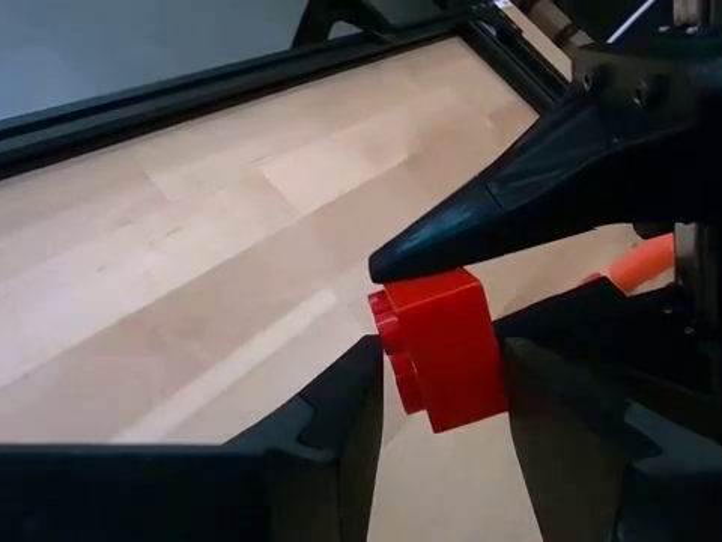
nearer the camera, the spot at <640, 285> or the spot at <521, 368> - the spot at <521, 368>
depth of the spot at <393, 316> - 10 centimetres
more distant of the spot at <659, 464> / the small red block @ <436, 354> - the small red block @ <436, 354>
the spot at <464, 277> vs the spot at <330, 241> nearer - the spot at <464, 277>
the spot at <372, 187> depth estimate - 37 centimetres
